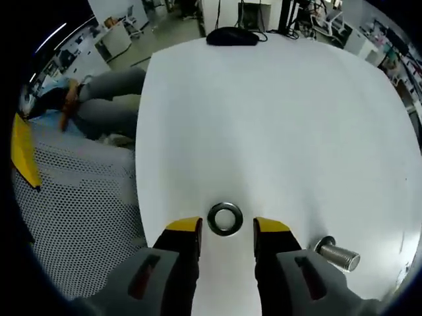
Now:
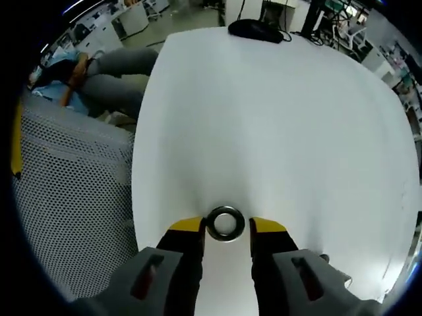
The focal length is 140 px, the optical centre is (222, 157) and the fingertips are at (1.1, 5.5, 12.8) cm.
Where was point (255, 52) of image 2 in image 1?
[236, 58]
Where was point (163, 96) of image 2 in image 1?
[157, 112]
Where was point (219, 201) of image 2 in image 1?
[218, 199]
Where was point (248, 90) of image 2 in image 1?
[234, 96]
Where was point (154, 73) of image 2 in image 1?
[145, 91]
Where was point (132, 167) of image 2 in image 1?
[136, 180]
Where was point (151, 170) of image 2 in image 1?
[154, 181]
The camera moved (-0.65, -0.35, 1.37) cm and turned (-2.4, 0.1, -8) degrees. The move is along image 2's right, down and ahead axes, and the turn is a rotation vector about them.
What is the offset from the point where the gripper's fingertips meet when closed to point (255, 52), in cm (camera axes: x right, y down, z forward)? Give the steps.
Match in image 1: (236, 58)
Lens distortion: too large to triangulate
Estimated depth: about 18.2 cm
Right of the camera: about 5.6 cm
Down from the camera: about -17.9 cm
Offset = (right, down, depth) - fingertips = (5.6, -17.9, 18.2) - (1.1, 5.5, 12.8) = (4.5, -23.4, 5.4) cm
Is that point where the fingertips would close? no
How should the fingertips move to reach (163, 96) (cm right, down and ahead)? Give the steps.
Match in image 1: (157, 112)
Lens distortion: too large to triangulate
Estimated depth: about 16.0 cm
Right of the camera: about -7.7 cm
Down from the camera: about -8.1 cm
Offset = (right, down, depth) - fingertips = (-7.7, -8.1, 16.0) - (1.1, 5.5, 12.8) = (-8.8, -13.6, 3.2) cm
Is that point where the fingertips would close? no
